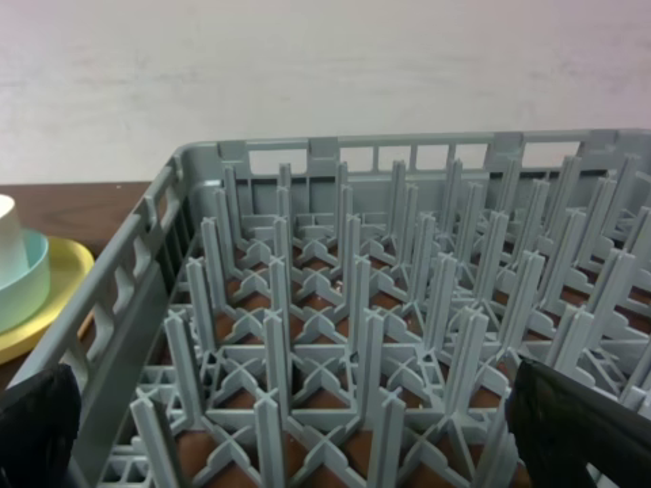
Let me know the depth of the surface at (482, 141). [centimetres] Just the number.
46.9
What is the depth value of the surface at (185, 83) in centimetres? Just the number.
54.9
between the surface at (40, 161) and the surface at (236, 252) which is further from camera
surface at (40, 161)
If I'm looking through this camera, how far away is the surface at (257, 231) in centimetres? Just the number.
45.2
